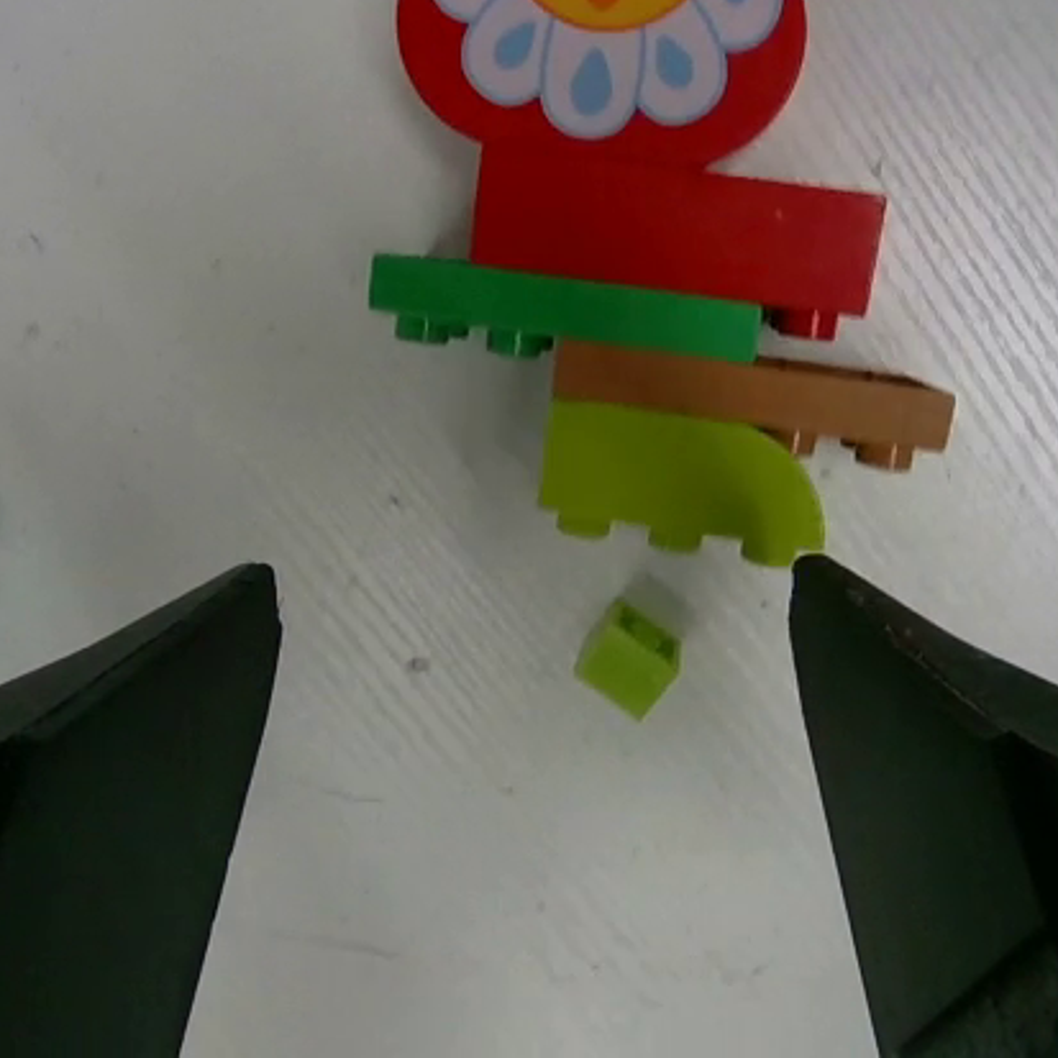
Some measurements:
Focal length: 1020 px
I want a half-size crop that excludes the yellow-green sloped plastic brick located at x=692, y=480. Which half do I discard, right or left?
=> Right.
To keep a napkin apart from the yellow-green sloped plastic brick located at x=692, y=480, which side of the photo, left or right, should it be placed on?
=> Left.
